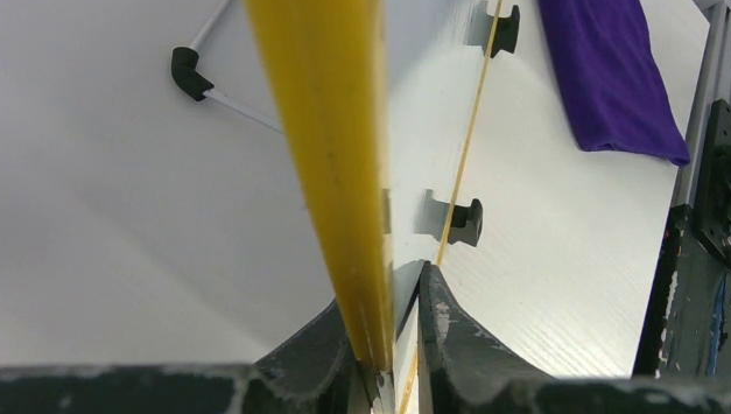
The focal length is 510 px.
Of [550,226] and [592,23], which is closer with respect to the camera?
[550,226]

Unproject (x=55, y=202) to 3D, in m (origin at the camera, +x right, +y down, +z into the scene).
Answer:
(-0.118, -0.002, 0.199)

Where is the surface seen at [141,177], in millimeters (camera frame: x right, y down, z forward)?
(-93, -12, 217)

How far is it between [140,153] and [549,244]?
0.811 ft

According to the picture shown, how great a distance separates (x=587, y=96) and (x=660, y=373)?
0.209 meters

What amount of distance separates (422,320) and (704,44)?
62.8 cm

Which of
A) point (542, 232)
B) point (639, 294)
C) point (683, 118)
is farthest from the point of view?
point (683, 118)

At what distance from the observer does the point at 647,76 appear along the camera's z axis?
433 mm

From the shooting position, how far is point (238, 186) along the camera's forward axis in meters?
0.236

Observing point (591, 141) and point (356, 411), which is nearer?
point (356, 411)

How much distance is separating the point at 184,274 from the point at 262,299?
1.36 inches

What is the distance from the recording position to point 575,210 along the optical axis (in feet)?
1.145

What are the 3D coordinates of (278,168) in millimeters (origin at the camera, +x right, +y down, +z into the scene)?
(-42, -19, 248)

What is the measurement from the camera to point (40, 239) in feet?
0.634

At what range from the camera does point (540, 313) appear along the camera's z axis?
11.97 inches

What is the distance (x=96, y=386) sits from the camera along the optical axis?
0.112ft

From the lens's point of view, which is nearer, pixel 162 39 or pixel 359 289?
pixel 359 289

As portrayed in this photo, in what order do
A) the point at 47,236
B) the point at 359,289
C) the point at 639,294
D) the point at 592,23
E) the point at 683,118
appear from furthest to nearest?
1. the point at 683,118
2. the point at 592,23
3. the point at 639,294
4. the point at 47,236
5. the point at 359,289

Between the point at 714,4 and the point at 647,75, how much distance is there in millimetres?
301

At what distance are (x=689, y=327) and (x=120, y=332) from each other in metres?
0.393

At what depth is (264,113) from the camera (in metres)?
0.253

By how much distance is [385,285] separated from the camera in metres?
0.074

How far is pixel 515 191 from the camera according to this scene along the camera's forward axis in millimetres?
325
